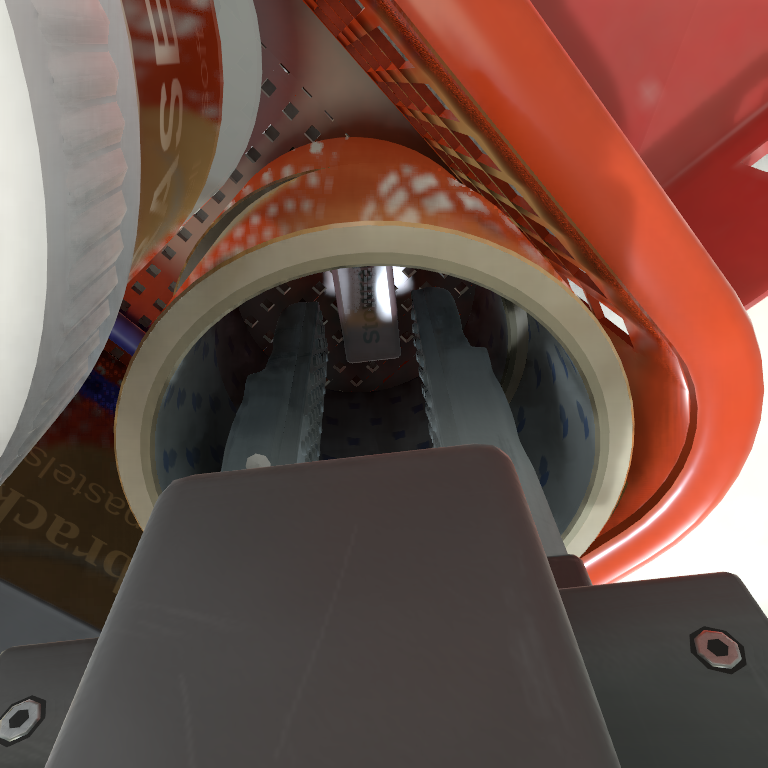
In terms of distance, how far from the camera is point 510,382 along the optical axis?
149 millimetres

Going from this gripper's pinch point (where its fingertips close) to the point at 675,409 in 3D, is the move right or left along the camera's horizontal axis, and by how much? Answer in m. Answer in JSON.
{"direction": "right", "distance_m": 0.061}

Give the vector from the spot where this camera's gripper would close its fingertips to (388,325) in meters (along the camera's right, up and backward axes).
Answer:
(0.006, 0.000, -0.013)

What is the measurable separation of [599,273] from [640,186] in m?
0.019

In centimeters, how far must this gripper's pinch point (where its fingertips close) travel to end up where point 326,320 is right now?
2.9

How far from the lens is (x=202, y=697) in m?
0.034

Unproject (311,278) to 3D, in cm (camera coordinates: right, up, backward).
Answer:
(-2.3, 3.3, -18.4)

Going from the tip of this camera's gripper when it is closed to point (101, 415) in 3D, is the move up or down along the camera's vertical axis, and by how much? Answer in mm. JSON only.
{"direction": "down", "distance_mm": 27}

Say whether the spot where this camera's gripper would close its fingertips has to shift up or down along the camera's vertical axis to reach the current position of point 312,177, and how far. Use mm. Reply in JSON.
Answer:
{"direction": "up", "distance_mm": 23}

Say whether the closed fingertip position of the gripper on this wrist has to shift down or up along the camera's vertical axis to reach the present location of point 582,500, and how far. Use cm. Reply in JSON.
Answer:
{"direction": "down", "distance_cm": 3.9}

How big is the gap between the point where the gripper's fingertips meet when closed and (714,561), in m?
0.199

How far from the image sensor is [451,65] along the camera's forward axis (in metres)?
0.078

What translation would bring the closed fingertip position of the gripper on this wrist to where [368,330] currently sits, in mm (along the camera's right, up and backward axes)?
(0, -1, -13)

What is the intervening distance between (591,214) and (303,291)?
11.3 centimetres

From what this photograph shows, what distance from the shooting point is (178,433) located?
0.112 metres

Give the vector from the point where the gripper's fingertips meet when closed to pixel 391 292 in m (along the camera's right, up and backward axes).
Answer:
(0.007, 0.010, -0.008)

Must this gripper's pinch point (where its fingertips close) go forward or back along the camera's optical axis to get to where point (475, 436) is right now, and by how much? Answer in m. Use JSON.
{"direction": "back", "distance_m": 0.065}

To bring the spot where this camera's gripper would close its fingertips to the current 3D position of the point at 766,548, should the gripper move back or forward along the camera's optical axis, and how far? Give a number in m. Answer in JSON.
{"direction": "forward", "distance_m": 0.086}

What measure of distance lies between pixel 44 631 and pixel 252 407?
70 millimetres

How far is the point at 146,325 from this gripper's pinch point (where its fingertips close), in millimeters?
77
